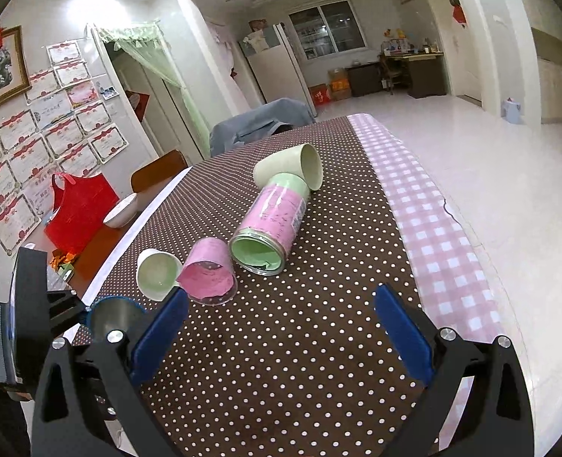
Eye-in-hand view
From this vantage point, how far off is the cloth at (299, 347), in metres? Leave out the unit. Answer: 0.192
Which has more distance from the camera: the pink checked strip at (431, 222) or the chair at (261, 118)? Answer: chair
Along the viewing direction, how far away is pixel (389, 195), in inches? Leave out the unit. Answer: 11.8
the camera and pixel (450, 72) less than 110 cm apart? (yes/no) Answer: No.
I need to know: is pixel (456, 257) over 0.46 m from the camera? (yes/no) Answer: No.
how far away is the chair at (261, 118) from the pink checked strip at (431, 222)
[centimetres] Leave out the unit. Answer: 90.5
